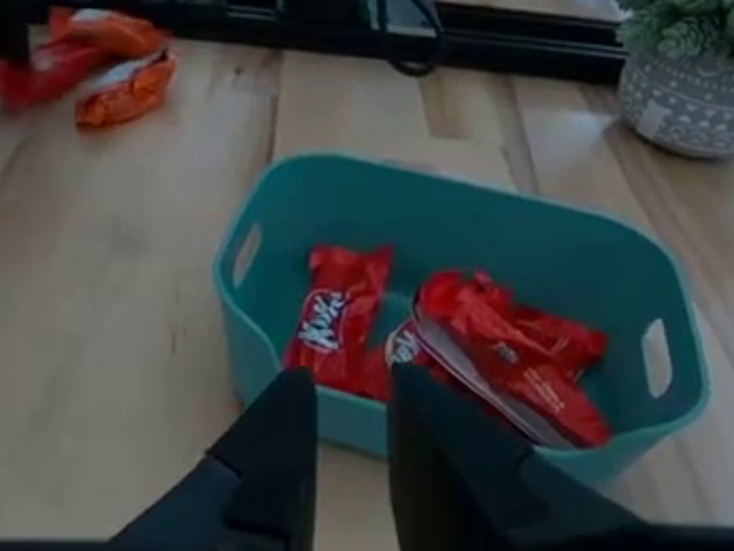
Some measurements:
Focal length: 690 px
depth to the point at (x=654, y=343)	10.2 in
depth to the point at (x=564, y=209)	10.9 in
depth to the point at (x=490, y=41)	19.9 in
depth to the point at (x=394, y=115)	17.3 in
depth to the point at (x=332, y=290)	11.0 in
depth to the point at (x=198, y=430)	9.5 in
